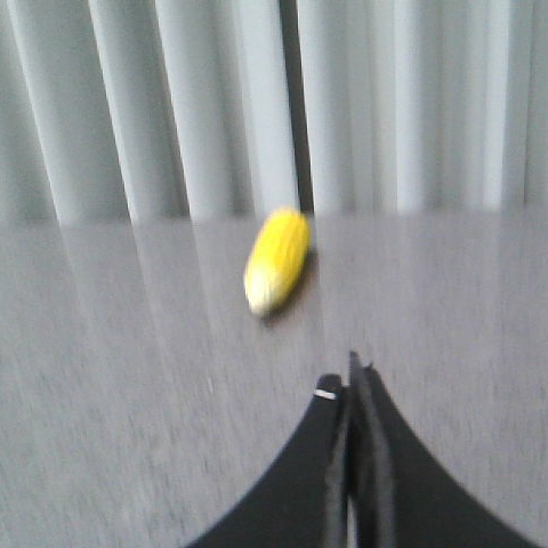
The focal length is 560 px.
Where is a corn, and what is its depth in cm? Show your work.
Pixel: (277, 256)
Edge pixels: (252, 252), (300, 272)
Size in pixels = √((300 - 252)² + (272 - 252)²) = 52 px
Real size ≈ 4.8 cm
Depth = focal length × real size / size in pixels = 560 × 4.8 / 52 = 51.7 cm
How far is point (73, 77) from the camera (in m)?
0.737
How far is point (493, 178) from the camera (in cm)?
73.2
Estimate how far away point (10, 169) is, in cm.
79.0
